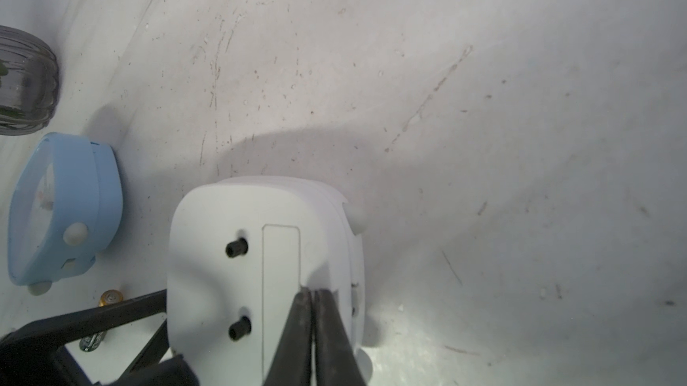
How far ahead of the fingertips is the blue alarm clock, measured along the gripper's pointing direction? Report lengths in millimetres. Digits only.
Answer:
77
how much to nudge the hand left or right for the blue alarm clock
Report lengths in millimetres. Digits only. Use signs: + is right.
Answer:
-161
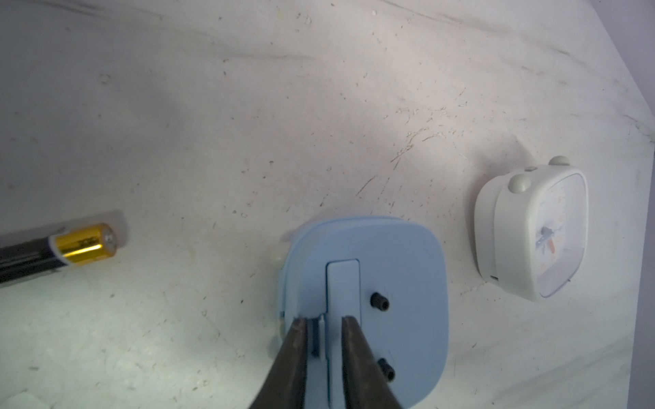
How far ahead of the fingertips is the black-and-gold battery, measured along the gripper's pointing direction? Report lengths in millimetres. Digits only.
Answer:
9
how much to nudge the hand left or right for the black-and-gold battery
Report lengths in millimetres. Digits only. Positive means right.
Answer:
-92
